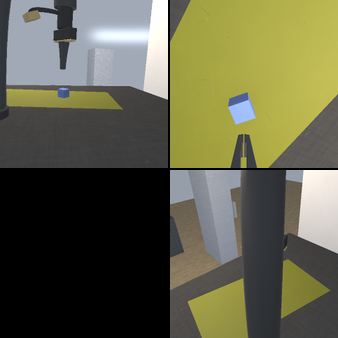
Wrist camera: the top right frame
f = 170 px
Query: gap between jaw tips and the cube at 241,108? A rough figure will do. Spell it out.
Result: Seven centimetres.
